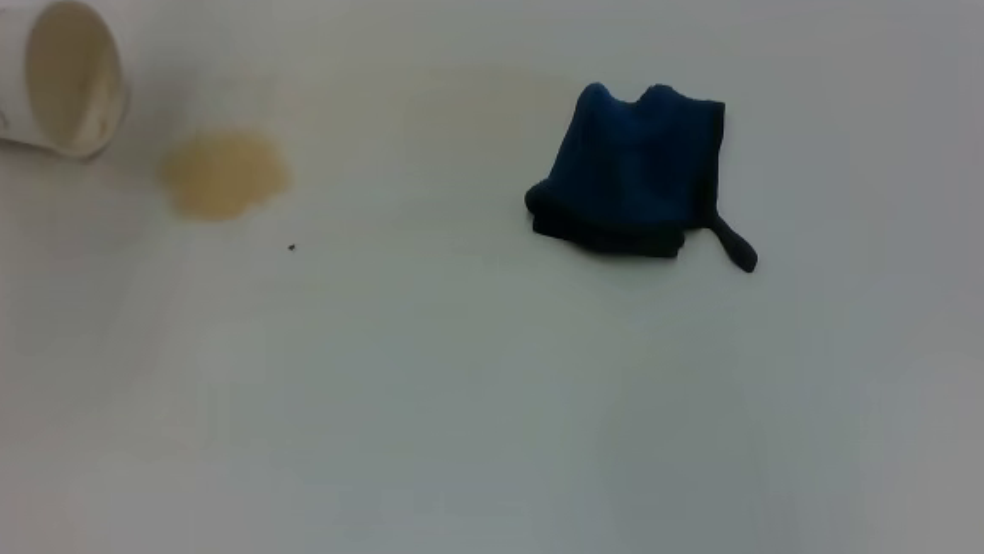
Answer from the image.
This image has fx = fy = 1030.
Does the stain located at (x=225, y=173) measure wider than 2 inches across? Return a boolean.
true
